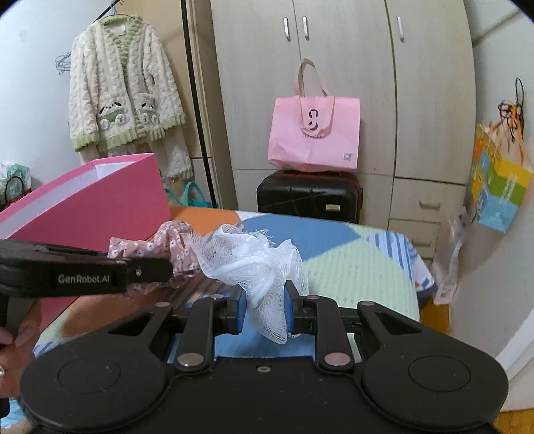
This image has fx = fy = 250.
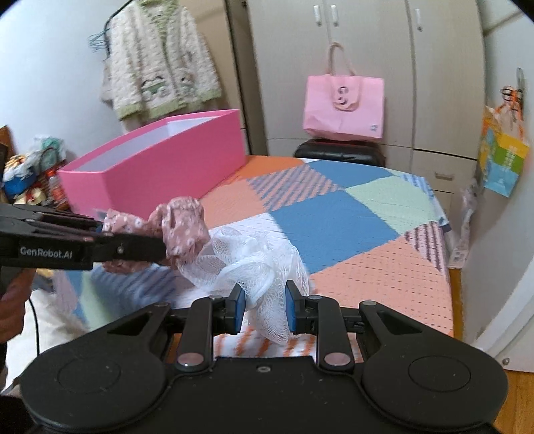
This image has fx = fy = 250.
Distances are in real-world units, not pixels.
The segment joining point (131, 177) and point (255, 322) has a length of 0.222 m.
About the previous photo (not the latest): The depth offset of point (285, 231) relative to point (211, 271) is 0.162 m.
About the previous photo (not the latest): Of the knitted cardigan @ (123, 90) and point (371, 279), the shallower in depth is point (371, 279).
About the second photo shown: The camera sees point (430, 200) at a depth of 0.309 m.
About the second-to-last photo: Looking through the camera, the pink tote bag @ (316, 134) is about 0.790 m away.
